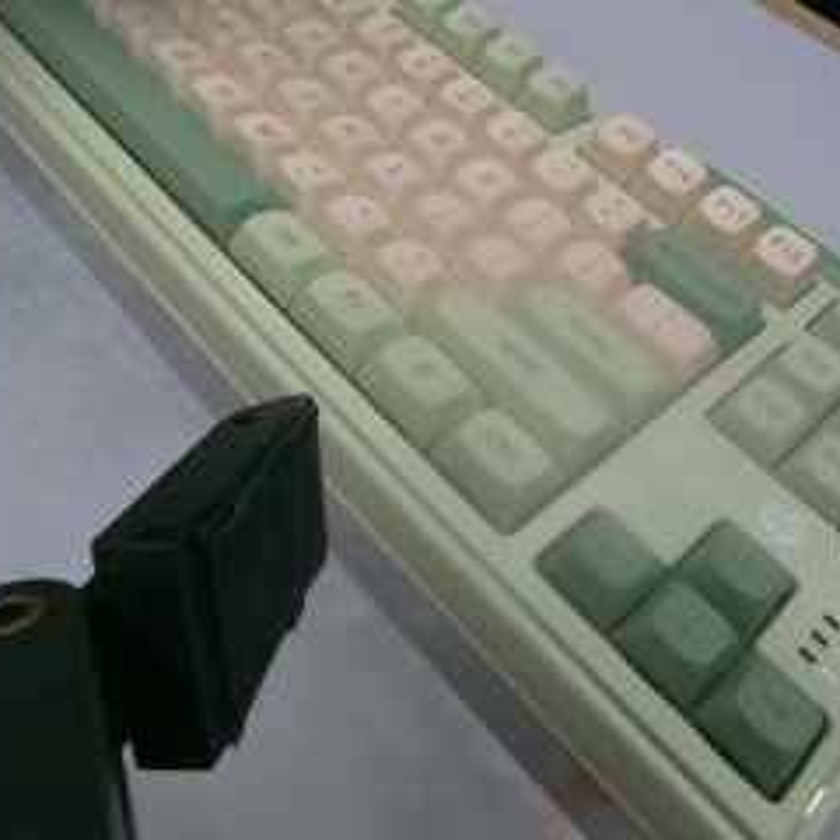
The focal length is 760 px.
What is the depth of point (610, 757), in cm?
13.3
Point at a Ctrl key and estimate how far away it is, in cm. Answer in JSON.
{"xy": [488, 460], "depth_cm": 14.7}
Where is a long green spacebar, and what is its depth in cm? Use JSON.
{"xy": [159, 131], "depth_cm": 18.3}
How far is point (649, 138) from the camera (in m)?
0.22
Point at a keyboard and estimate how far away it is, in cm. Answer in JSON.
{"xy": [593, 355], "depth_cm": 16.9}
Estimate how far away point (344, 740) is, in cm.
13.6
